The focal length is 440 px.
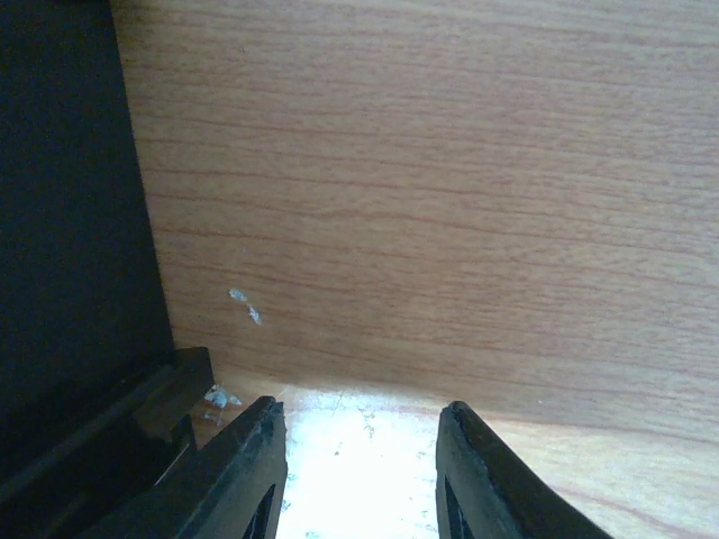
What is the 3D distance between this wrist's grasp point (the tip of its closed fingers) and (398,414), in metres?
0.014

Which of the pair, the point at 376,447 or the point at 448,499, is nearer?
the point at 448,499

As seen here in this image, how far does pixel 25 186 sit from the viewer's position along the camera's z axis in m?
0.070

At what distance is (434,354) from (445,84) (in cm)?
6.0

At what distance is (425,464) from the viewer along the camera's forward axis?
10.9 centimetres

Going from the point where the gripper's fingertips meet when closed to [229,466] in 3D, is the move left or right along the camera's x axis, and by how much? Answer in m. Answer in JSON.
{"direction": "left", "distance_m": 0.020}

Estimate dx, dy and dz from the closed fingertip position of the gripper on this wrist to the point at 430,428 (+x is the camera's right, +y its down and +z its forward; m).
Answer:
(0.016, 0.007, 0.011)

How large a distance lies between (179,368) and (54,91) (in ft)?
0.195

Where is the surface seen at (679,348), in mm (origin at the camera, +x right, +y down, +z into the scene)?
(72, 18, 97)

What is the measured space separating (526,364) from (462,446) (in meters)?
0.034

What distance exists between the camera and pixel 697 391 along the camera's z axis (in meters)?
0.099

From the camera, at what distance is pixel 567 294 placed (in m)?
0.098

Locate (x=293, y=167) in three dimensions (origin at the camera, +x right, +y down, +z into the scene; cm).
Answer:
(-1.5, -2.3, 10.0)

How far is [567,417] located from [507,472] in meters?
0.049

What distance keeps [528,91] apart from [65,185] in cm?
9.3

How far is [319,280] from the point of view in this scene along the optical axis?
0.104 meters

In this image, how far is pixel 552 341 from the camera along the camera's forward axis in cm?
10.0

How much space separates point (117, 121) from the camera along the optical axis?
97 mm

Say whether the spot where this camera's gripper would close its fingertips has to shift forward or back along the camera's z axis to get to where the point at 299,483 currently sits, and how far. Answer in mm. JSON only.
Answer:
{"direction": "forward", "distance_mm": 18}

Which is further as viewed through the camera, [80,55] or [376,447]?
[376,447]

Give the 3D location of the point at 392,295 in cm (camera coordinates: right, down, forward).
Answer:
(0.8, 0.7, 10.3)

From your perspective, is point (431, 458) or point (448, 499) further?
point (431, 458)

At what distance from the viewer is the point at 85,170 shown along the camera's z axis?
0.276ft

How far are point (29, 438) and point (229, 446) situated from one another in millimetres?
30

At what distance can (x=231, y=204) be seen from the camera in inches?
4.06
